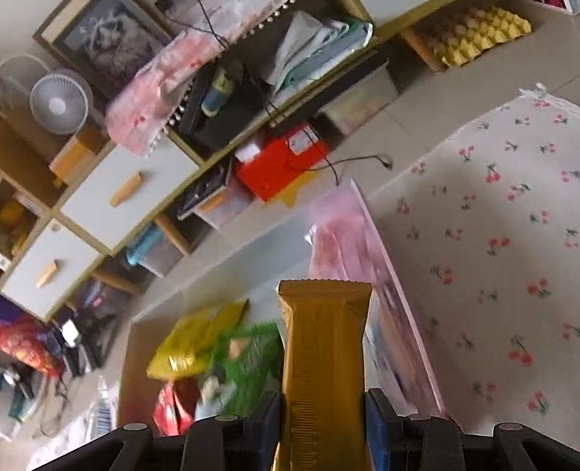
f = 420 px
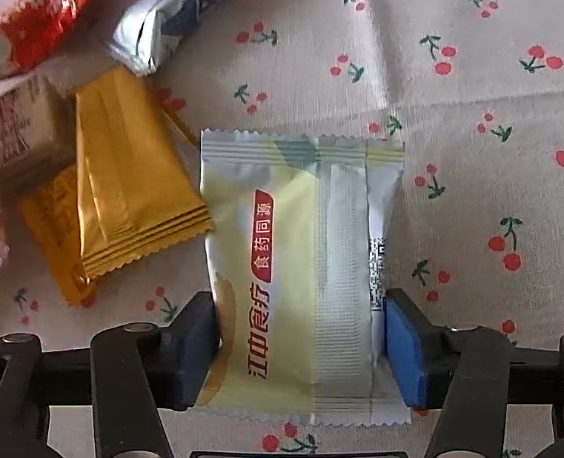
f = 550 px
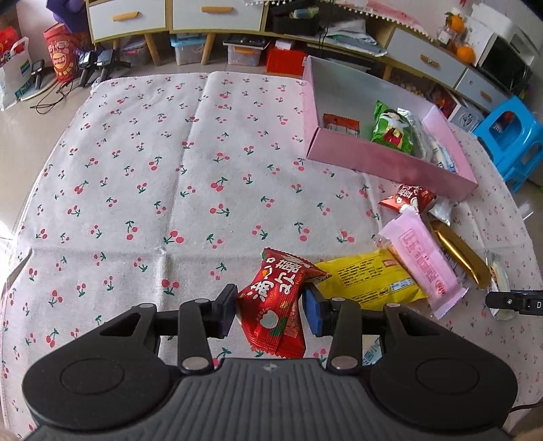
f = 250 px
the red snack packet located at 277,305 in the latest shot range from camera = 12.9 centimetres
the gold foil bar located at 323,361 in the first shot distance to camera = 13.3 centimetres
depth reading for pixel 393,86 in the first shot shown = 103.6 centimetres
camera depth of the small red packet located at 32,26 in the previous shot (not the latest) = 20.8 centimetres
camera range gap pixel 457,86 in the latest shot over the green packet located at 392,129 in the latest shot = 63.9 centimetres
